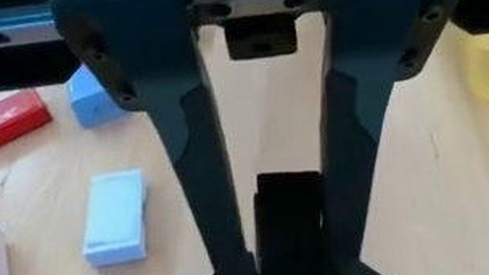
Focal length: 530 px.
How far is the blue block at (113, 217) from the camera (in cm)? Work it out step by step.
Actual span ≈ 3.5 cm
Opposite edges: (87, 217), (142, 217)
Apparent span = 142 - 87 = 55 px
Distance = focal length * actual span / apparent span = 530 * 3.5 / 55 = 33.7 cm
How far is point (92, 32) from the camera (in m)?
0.118
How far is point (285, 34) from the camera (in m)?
0.156
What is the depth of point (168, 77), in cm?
12.0
